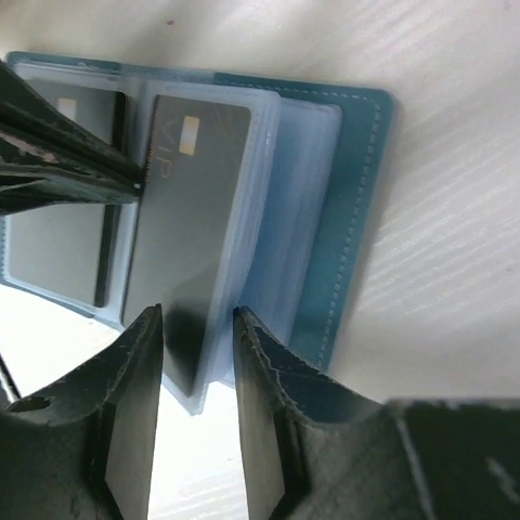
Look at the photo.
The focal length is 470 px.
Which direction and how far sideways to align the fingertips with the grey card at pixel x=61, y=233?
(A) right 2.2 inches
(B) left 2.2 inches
B
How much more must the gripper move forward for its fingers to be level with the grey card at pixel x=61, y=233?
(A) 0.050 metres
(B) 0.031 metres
A
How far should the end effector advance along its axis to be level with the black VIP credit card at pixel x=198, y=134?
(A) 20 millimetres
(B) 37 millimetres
B
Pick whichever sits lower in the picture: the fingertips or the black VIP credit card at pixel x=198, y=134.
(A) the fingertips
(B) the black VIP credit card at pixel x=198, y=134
A
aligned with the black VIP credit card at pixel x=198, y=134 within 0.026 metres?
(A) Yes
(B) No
B
